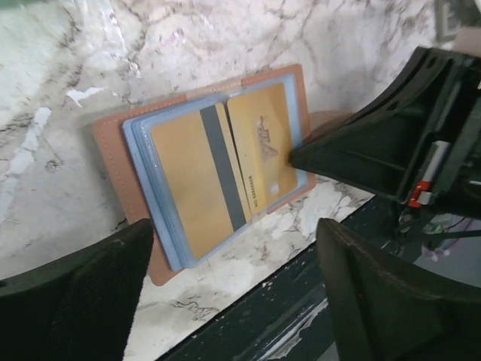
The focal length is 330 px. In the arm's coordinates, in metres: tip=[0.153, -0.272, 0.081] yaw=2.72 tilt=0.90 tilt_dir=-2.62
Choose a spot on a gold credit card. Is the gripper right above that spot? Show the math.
Gold credit card: pixel (257, 108)
Where the gripper would land: (178, 200)
Error right in the image ≈ 0.062 m
Error up in the image ≈ 0.055 m
Image right, in the arm's axes = (cos(yaw), sin(yaw)) = (cos(2.72), sin(2.72)) = (-0.912, 0.409)
Image up, in the arm's axes = (-sin(yaw), cos(yaw)) = (-0.409, -0.912)
Move = error right · image right + error up · image up = 0.062 · (-0.912, 0.409) + 0.055 · (-0.409, -0.912) = (-0.079, -0.025) m
Target = tip + move = (0.153, -0.272) + (-0.079, -0.025) = (0.074, -0.297) m
Length of the move = √((-0.079)² + (-0.025)²) = 0.083 m
Lined up (within 0.02 m)? 0.083 ≥ 0.02, so no
